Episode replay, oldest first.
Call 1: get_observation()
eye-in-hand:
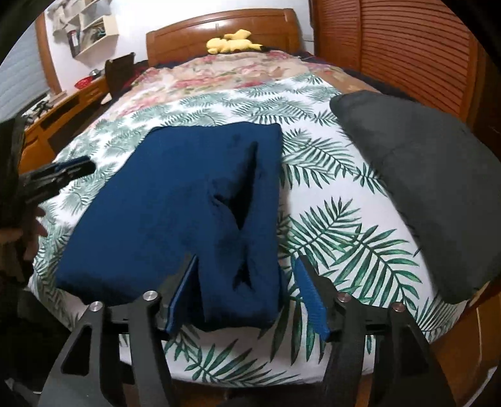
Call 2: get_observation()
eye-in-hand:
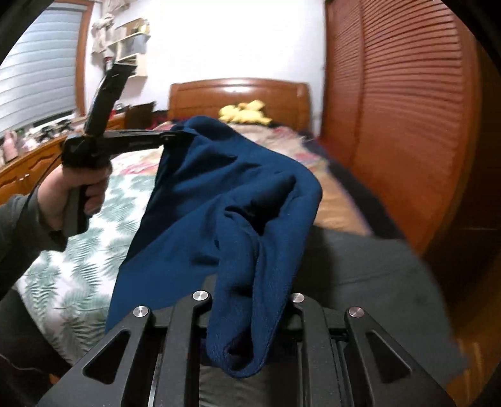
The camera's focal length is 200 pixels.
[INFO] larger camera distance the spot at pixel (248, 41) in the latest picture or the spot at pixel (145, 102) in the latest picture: the spot at pixel (145, 102) in the latest picture
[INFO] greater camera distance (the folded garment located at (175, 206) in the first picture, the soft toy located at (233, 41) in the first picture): the soft toy
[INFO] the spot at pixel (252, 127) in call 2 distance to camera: 63.7 in
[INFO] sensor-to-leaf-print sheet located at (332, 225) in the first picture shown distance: 7.8 in
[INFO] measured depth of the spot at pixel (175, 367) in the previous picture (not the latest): 4.9 in
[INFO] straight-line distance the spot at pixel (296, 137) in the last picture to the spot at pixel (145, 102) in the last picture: 72.6 in
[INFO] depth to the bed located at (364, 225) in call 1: 7.2 in
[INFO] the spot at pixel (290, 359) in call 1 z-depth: 4.7 in
